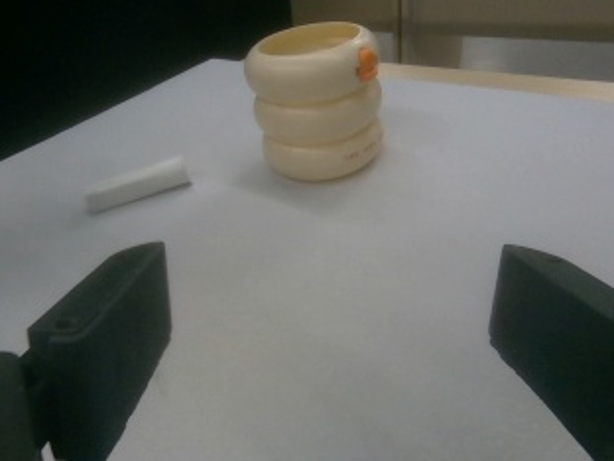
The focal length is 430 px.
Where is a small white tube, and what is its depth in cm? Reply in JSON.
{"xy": [148, 182], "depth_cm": 36.8}
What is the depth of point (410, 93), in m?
0.462
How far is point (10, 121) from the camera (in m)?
0.526
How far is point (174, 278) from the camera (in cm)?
28.9
